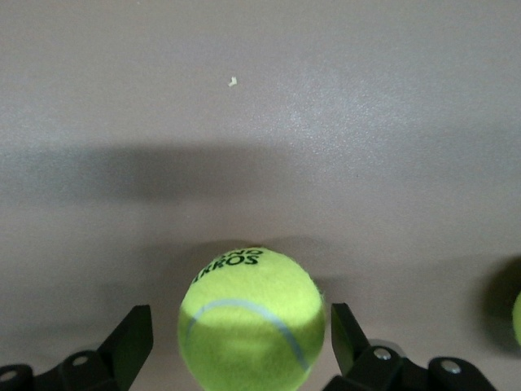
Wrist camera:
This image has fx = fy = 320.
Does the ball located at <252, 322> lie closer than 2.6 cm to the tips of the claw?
No
